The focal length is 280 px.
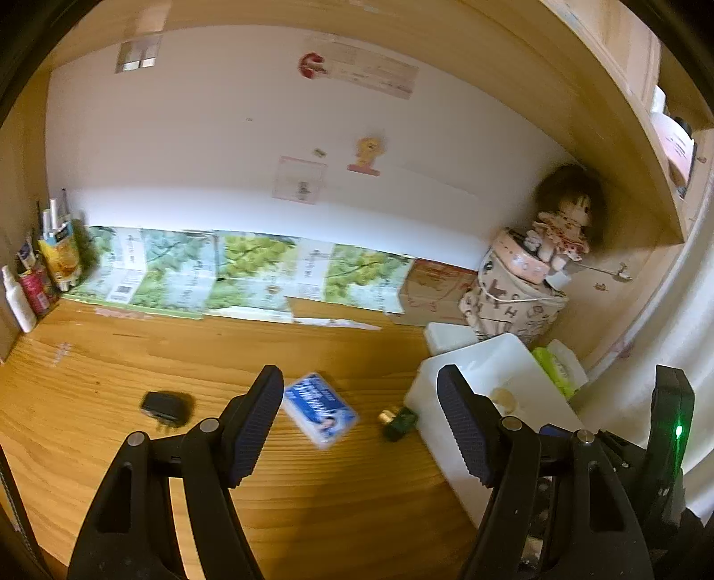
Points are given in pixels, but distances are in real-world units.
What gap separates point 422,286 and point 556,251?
0.969 feet

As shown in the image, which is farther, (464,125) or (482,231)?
(482,231)

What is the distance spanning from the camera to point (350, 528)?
22.7 centimetres

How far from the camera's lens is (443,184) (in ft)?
1.386

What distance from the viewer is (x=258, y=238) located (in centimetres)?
43.6

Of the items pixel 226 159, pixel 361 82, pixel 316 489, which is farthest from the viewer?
pixel 226 159

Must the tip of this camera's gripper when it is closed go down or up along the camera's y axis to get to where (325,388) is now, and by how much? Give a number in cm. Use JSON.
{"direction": "down", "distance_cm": 7.9}

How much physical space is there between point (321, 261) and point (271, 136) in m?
0.238

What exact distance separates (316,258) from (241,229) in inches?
5.63

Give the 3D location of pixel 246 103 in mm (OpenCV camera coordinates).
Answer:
(-156, -272, 288)

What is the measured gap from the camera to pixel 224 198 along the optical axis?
1.233ft

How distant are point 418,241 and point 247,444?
0.468 m

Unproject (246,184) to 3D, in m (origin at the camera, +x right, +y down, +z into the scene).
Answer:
(-0.170, -0.174, 0.371)

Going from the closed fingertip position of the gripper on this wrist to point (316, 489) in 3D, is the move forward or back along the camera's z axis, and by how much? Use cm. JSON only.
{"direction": "forward", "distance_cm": 12.6}

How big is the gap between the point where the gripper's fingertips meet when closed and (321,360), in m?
0.285

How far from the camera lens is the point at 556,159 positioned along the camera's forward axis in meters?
0.400

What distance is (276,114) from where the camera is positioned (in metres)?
0.310

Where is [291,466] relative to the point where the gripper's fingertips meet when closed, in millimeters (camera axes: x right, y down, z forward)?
(-77, 162, 140)

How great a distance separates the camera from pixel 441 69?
28.6 cm

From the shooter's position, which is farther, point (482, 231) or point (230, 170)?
point (482, 231)

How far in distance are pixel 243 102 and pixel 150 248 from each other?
308 mm

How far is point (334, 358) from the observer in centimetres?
41.6

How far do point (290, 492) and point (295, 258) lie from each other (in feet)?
1.219

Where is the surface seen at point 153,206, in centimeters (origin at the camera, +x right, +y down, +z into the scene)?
(-34.3, -15.5, 34.8)

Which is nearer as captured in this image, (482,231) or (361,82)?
(361,82)

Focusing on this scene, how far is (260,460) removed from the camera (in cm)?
26.4

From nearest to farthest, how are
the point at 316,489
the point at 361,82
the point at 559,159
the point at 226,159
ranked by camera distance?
the point at 316,489
the point at 361,82
the point at 226,159
the point at 559,159
